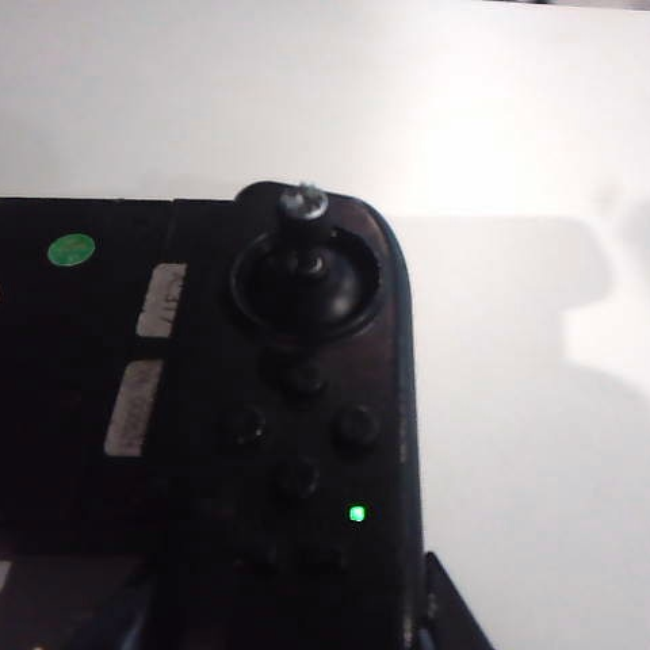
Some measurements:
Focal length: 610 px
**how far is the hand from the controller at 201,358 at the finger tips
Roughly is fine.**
4 cm, roughly.

